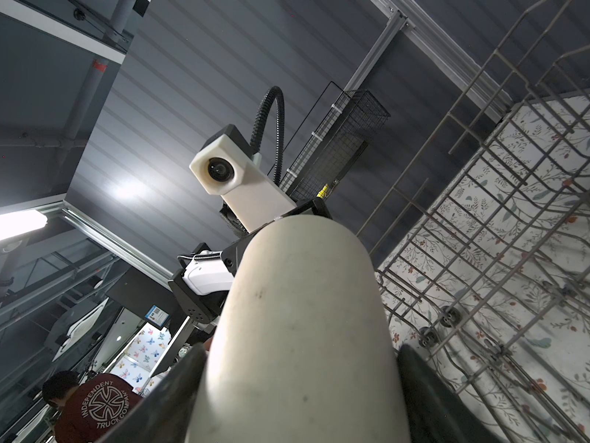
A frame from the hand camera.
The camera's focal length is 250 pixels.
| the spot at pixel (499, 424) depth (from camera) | 30.3 cm |
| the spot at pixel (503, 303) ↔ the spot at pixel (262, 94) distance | 70.9 cm |
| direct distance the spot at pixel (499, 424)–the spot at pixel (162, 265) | 91.0 cm |
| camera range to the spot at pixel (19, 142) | 212.8 cm |
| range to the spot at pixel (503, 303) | 37.9 cm |
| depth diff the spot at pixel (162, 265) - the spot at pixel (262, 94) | 15.6 cm |
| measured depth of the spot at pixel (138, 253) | 85.9 cm |
